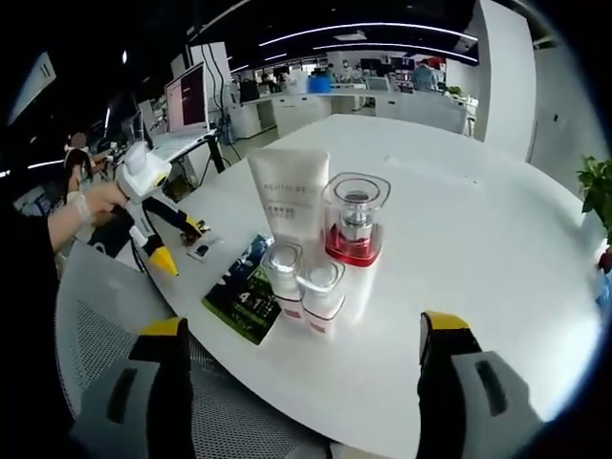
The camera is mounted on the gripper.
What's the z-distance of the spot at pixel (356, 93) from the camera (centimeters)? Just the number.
208.9
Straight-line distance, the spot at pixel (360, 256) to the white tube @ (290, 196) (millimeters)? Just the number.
61
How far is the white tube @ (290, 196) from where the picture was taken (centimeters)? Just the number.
13.3
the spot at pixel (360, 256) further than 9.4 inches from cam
no
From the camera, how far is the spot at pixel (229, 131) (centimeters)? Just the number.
322.7
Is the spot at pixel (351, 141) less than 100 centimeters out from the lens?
yes
